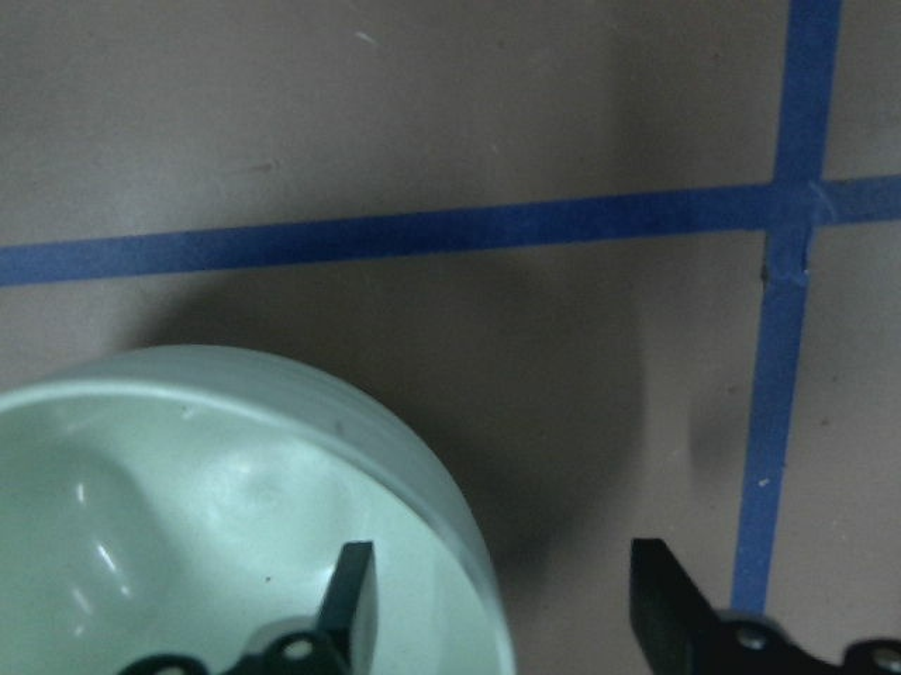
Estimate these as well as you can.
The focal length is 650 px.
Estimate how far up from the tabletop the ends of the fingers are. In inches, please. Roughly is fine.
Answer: 1 inch.
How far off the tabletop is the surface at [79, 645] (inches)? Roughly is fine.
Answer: 1 inch.
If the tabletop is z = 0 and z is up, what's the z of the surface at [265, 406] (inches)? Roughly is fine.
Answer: 2 inches.
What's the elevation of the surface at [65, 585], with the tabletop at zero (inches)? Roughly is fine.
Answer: 1 inch.
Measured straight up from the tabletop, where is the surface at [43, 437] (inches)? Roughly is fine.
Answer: 1 inch.
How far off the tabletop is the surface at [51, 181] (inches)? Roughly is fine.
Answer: 0 inches.
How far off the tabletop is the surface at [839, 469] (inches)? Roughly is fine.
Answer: 0 inches.
